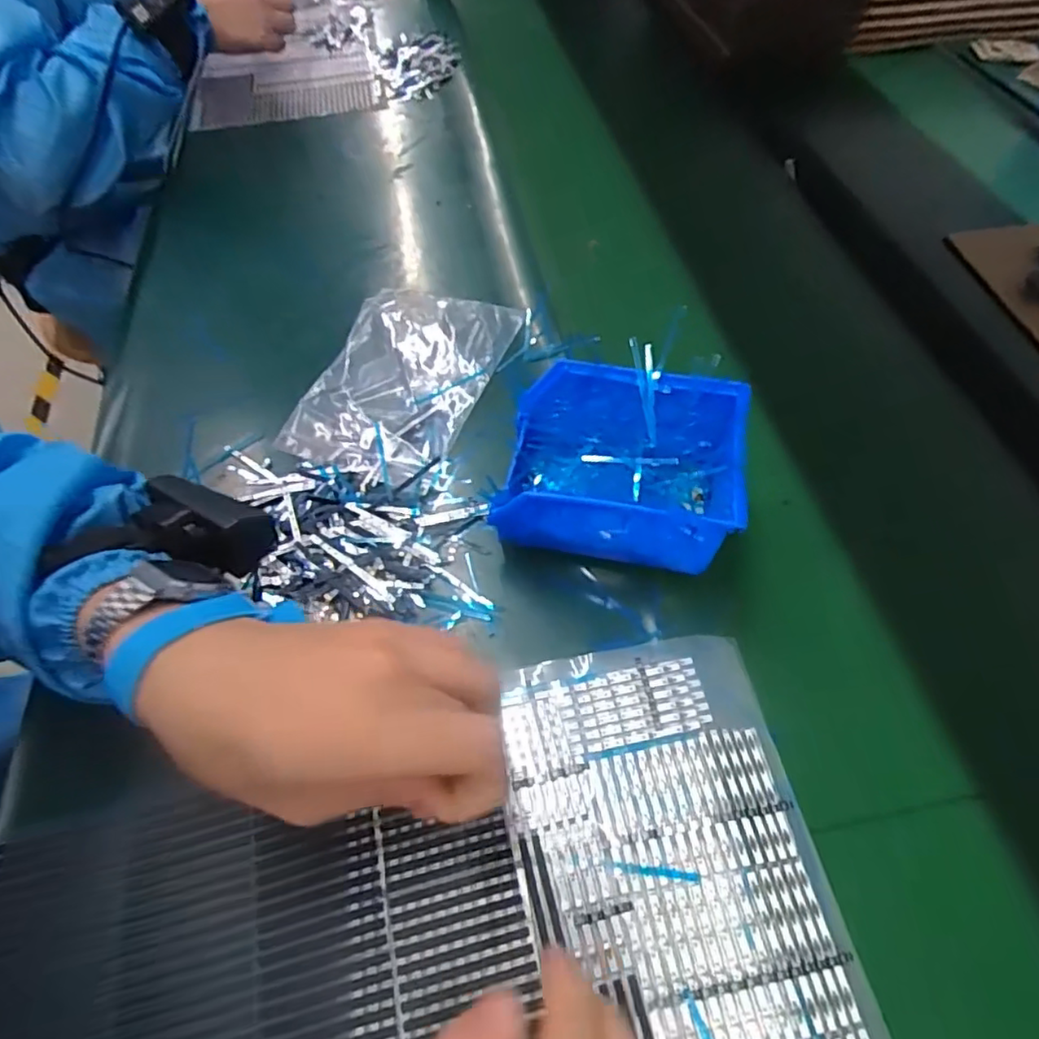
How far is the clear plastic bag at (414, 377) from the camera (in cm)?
47.6
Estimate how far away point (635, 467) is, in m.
0.35
